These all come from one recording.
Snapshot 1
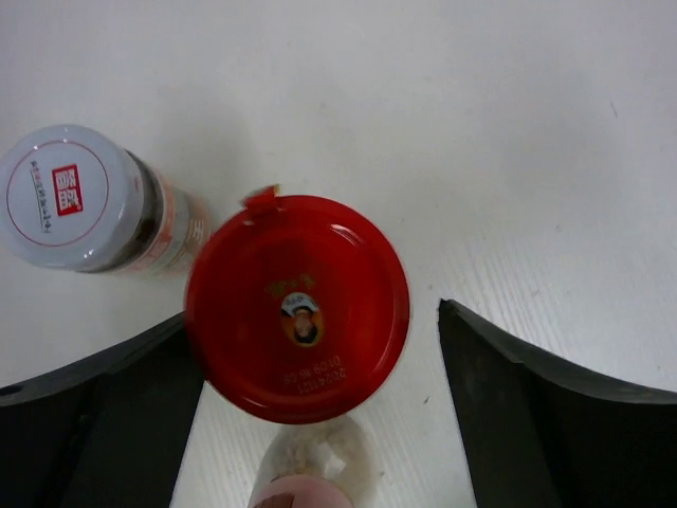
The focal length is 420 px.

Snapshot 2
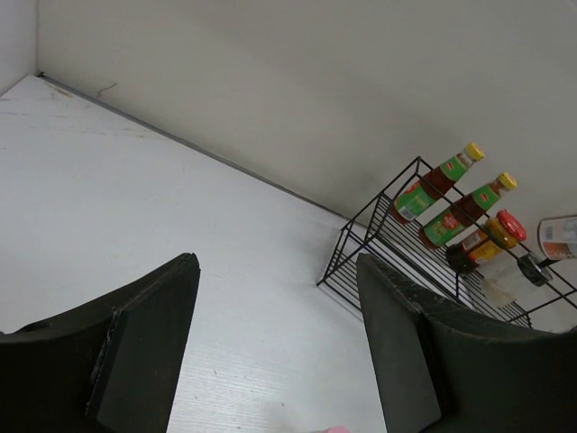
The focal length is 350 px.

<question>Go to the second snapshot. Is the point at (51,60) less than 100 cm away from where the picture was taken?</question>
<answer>yes</answer>
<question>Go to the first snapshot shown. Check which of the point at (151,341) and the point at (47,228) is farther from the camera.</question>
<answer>point at (47,228)</answer>
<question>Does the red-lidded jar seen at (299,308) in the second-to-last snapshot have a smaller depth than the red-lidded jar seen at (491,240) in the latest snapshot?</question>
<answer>yes</answer>
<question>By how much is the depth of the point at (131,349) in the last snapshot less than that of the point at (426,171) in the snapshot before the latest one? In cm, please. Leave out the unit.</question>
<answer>17.6</answer>
